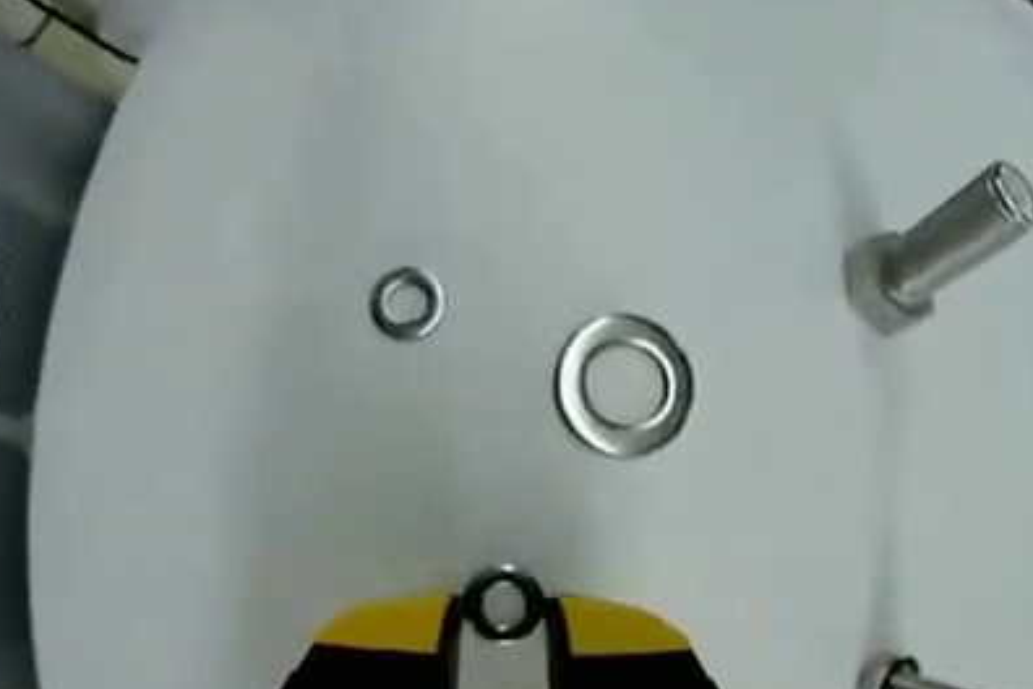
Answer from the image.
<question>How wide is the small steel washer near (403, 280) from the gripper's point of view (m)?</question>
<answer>0.019 metres</answer>
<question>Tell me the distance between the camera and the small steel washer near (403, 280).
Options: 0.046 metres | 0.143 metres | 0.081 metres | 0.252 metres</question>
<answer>0.143 metres</answer>
